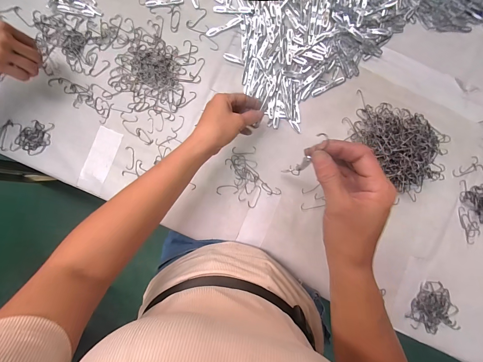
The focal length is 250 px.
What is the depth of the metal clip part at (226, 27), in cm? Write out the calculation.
Opposite edges: (205, 35), (243, 18)
Actual size: about 7.4 cm
Size in the image = sqrt((243 - 205)^2 + (35 - 18)^2) = 42 px
Depth = focal length * actual size / size in the image = 250 * 7.4 / 42 = 44.0 cm
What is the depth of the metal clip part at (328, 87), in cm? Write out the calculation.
Opposite edges: (311, 94), (345, 78)
Actual size: about 6.9 cm
Size in the image = sqrt((345 - 311)^2 + (94 - 78)^2) = 38 px
Depth = focal length * actual size / size in the image = 250 * 6.9 / 38 = 45.4 cm
